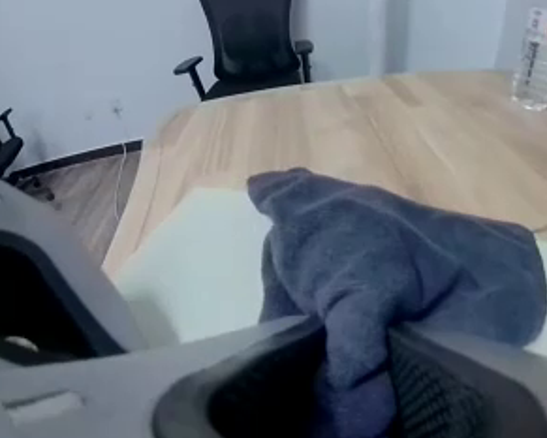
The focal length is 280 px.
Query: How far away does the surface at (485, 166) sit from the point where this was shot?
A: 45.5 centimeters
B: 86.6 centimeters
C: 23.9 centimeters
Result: C: 23.9 centimeters
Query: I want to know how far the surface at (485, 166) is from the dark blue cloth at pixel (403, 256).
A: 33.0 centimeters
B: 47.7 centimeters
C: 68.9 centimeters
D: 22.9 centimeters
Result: D: 22.9 centimeters
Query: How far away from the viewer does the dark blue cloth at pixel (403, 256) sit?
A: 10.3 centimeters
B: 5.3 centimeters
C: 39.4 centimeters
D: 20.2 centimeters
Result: A: 10.3 centimeters
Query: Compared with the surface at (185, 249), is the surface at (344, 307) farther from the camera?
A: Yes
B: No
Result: B: No
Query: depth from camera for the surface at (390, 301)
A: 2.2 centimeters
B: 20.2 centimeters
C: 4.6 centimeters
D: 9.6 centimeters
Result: D: 9.6 centimeters
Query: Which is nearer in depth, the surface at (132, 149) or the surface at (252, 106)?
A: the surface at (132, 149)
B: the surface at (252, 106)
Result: B: the surface at (252, 106)
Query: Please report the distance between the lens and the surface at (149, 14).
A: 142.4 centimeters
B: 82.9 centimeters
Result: A: 142.4 centimeters
